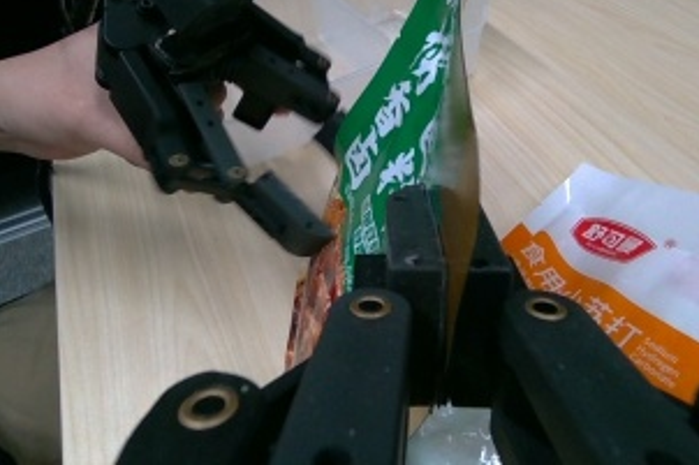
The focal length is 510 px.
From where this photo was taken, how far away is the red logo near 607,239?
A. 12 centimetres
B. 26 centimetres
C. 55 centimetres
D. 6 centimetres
B. 26 centimetres
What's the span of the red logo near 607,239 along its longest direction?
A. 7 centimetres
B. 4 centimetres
B. 4 centimetres
